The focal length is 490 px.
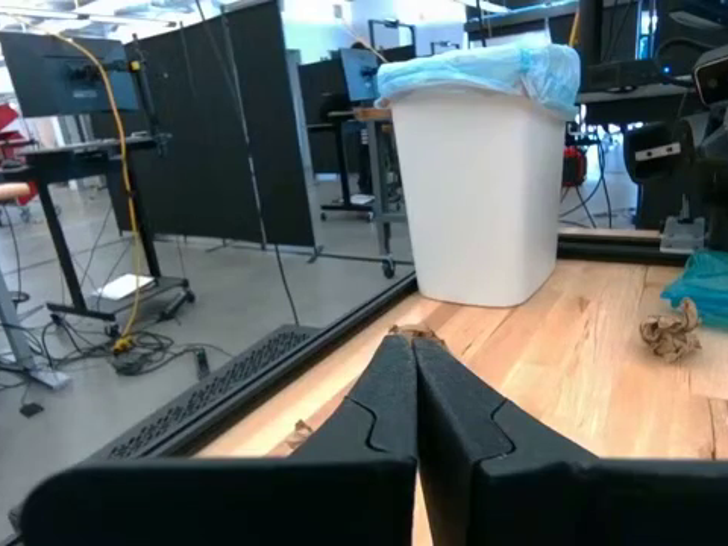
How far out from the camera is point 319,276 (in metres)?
3.221

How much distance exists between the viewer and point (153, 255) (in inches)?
119.64

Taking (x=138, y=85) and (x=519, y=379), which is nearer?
(x=519, y=379)

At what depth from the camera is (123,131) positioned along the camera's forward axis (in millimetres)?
2469

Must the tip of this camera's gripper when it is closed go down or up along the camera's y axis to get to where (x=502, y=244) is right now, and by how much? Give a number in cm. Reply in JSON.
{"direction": "up", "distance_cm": 5.3}

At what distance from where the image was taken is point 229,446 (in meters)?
0.392

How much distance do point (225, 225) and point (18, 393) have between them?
2110mm

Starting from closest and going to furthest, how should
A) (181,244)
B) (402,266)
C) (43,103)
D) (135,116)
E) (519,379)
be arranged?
(519,379), (43,103), (135,116), (402,266), (181,244)

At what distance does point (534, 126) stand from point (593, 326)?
22.7 cm

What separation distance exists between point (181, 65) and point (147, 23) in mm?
1001

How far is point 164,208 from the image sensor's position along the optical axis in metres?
4.246

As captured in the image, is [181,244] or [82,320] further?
[181,244]

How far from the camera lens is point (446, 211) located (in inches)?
22.75

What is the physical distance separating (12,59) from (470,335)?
251.2 centimetres

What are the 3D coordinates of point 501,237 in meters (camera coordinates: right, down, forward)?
(0.158, -0.041, 0.563)

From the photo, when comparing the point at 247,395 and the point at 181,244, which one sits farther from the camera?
the point at 181,244

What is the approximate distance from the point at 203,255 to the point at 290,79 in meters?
1.561

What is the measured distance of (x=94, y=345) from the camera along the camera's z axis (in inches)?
98.83

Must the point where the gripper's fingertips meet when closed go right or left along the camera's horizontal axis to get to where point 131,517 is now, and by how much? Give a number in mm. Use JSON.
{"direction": "left", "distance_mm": 29}

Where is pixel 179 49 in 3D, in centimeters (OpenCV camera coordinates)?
(-132.9, -161.5, 357.0)

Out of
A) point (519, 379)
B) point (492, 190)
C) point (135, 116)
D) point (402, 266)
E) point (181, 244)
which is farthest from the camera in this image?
point (181, 244)

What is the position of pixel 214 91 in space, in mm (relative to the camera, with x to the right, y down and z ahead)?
(-1073, -1304, 3560)

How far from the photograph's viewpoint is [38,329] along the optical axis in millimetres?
2599

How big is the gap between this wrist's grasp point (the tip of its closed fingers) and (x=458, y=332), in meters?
0.441

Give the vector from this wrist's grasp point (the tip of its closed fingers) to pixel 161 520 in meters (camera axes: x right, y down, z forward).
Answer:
(-0.027, -0.002, -0.073)

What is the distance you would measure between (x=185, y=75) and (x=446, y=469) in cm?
405.1

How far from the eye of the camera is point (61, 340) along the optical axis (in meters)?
2.601
